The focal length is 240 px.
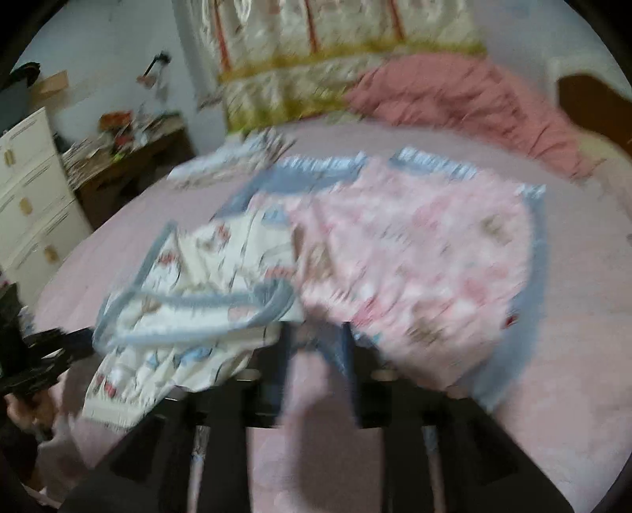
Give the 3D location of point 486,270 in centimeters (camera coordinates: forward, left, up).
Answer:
(17.8, -15.3, -0.4)

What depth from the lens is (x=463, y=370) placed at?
0.115 m

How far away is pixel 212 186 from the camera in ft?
1.885

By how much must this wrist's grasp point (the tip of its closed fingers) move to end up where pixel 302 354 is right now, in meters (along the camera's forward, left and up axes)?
(0.041, 0.011, -0.029)

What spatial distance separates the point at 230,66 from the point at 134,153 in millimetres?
788

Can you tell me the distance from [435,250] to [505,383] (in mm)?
133

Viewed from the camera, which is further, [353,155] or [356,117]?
[356,117]

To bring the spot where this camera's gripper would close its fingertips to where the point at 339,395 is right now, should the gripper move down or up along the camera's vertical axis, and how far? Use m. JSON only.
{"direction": "down", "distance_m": 0.048}

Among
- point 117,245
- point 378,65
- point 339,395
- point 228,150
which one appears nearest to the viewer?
point 339,395

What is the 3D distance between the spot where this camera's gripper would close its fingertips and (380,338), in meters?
0.043

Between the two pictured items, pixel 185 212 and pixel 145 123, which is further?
pixel 145 123

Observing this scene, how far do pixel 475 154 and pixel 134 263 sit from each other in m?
0.758

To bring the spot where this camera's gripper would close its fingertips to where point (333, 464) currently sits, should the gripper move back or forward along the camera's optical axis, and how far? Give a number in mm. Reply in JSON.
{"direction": "back", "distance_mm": 23}

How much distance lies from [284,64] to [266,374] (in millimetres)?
1407

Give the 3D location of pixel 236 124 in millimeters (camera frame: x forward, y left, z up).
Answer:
(1157, 450, 799)

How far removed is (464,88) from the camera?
535 millimetres

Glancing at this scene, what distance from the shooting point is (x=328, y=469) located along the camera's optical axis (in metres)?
0.104

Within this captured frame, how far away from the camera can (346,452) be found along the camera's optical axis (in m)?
0.110

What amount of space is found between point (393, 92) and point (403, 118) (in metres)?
0.122

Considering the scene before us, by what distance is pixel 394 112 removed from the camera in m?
0.724

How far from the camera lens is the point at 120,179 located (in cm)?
109.9

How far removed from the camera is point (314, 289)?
0.613 ft

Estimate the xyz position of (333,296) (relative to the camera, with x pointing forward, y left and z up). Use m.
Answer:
(0.178, -0.013, -0.022)

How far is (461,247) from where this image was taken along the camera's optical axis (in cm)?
20.1

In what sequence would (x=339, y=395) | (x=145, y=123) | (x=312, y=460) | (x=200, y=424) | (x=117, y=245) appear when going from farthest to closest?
(x=145, y=123) > (x=117, y=245) > (x=339, y=395) > (x=312, y=460) > (x=200, y=424)

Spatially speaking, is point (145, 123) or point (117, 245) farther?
point (145, 123)

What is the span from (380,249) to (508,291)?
0.404 feet
